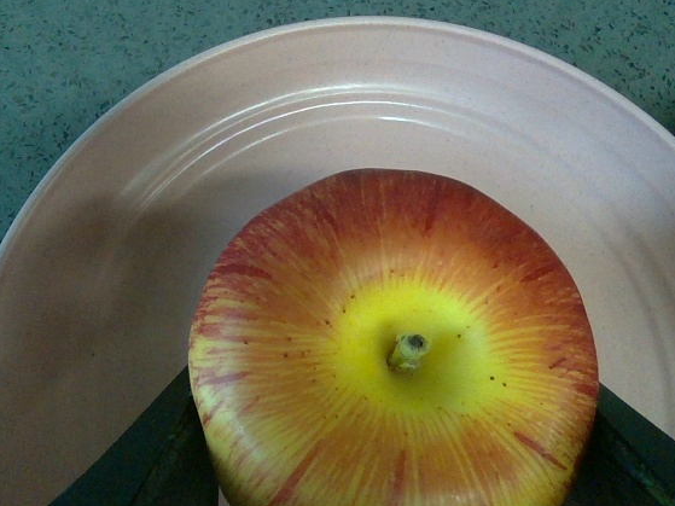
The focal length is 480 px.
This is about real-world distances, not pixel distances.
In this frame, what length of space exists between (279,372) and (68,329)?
7.8 cm

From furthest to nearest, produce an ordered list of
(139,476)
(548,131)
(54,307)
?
(548,131) > (54,307) > (139,476)

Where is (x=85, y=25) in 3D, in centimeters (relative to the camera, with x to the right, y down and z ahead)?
(-9.4, -8.5, 17.6)

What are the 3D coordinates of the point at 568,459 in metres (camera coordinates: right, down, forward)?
(0.033, 0.029, 0.069)

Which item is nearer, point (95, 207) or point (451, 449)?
point (451, 449)

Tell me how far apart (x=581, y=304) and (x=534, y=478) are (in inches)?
1.12

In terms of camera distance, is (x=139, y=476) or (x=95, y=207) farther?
(x=95, y=207)

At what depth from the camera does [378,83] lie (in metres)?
0.150

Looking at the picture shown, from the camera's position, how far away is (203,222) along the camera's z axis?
5.45 inches

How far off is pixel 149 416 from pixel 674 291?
0.132 metres

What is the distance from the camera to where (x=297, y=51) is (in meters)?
0.142

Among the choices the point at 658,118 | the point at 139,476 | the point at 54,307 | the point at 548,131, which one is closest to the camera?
the point at 139,476

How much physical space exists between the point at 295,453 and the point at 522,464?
1.20 inches

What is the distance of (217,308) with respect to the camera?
0.244ft

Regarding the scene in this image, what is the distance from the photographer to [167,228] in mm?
135

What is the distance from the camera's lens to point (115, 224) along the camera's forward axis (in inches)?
5.06

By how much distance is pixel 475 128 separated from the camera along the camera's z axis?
0.497ft

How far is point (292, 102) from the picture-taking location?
146 millimetres

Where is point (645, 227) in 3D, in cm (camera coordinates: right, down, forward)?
(8.5, -0.7, 13.4)

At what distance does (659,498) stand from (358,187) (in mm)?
61

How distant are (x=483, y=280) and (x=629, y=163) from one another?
8.9cm

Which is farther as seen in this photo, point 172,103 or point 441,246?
point 172,103

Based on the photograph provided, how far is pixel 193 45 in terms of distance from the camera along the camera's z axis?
0.175 metres
